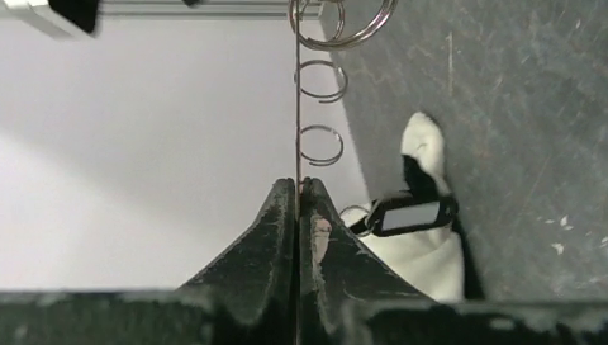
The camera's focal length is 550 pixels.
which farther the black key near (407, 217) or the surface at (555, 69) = black key near (407, 217)
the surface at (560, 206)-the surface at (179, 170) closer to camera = surface at (560, 206)
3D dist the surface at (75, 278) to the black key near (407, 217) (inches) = 18.0
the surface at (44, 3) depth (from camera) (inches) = 9.0
